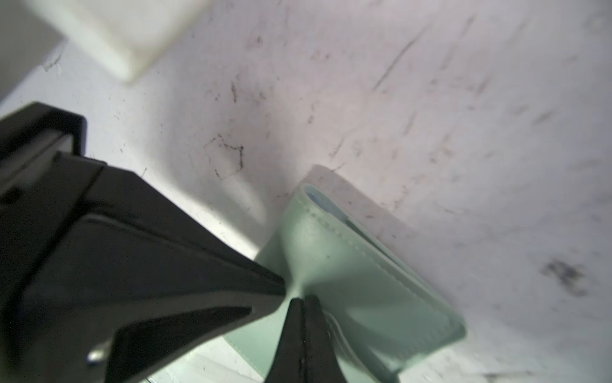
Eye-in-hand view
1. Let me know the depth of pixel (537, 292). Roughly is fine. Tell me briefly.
The camera sees pixel (537, 292) at a depth of 7 centimetres.
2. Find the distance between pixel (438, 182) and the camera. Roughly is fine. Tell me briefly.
Pixel (438, 182) lies at roughly 7 centimetres from the camera.
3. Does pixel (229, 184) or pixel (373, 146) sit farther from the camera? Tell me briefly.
Out of pixel (229, 184) and pixel (373, 146), the one further from the camera is pixel (229, 184).
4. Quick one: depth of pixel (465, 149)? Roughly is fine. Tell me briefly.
From the lens, pixel (465, 149) is about 7 centimetres away.
